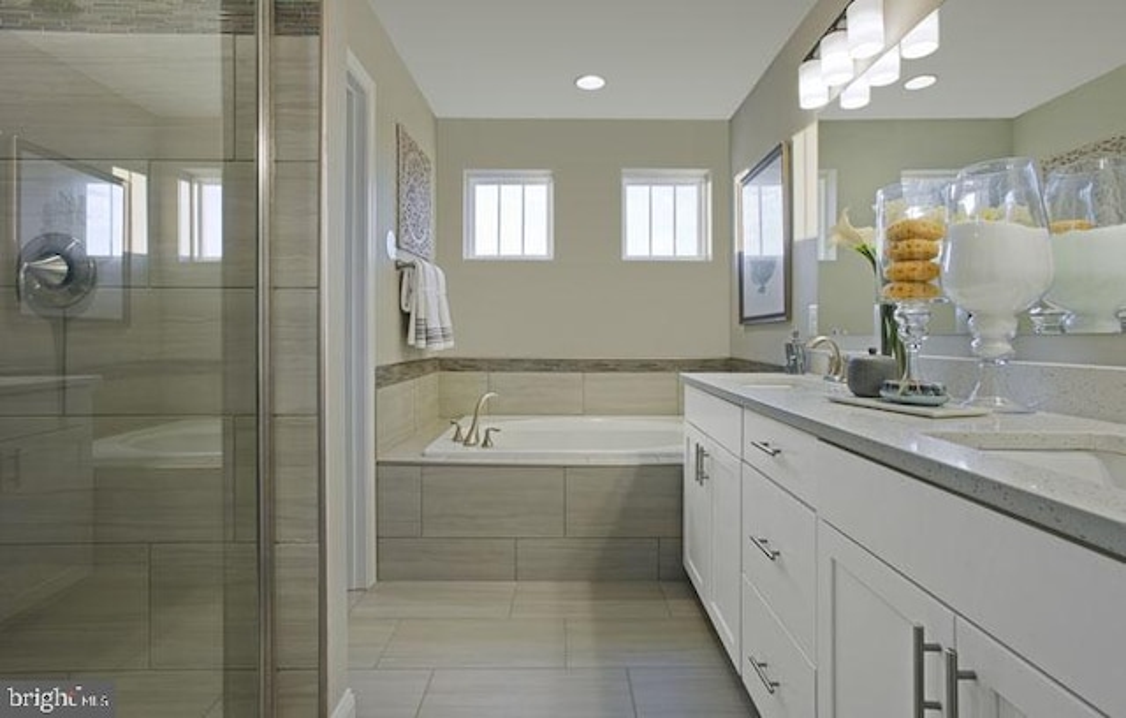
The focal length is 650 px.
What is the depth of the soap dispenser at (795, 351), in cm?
281.2
